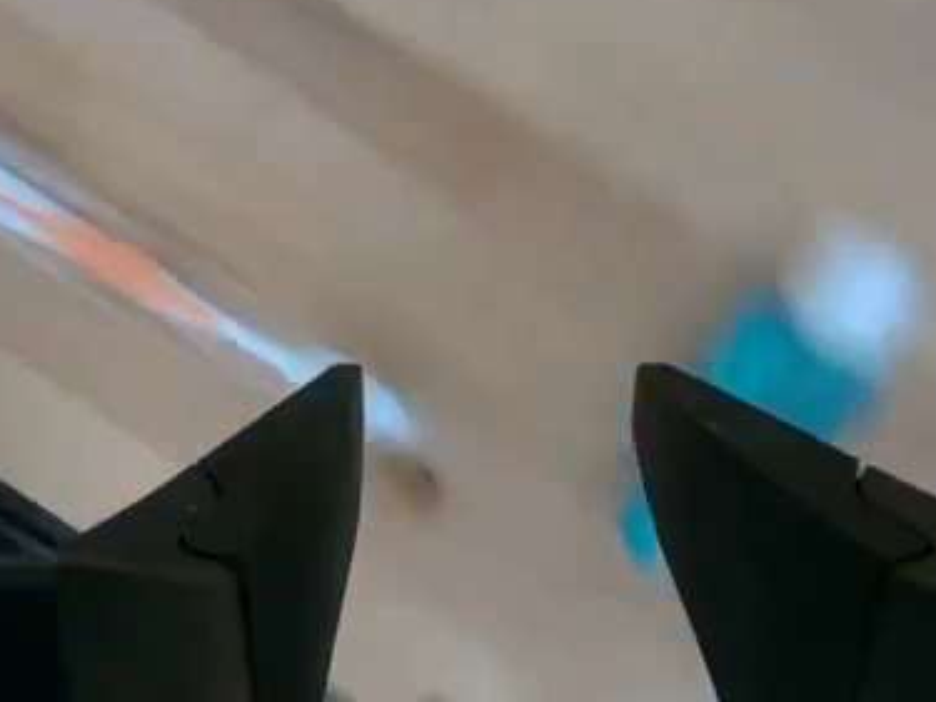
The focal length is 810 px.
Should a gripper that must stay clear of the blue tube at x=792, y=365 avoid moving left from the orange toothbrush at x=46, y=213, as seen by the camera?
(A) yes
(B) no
(B)
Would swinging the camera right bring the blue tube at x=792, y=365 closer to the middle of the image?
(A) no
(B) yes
(B)
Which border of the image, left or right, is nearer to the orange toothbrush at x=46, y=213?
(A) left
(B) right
(A)
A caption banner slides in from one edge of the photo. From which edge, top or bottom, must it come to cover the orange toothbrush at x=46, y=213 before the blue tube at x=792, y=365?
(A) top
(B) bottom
(A)
